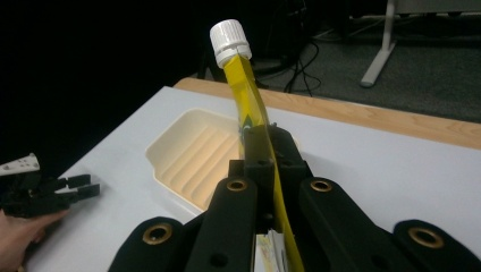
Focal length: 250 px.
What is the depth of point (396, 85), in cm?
136.2
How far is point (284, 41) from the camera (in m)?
1.670
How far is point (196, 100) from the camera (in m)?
0.638
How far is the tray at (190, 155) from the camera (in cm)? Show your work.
Physical span ≈ 14.6 cm
Opposite edges: (169, 189), (217, 114)
Span in pixels = √((217 − 169)² + (189 − 114)²) = 89 px
Distance = focal length × physical span ÷ span in pixels = 250 × 14.6 ÷ 89 = 41.0 cm
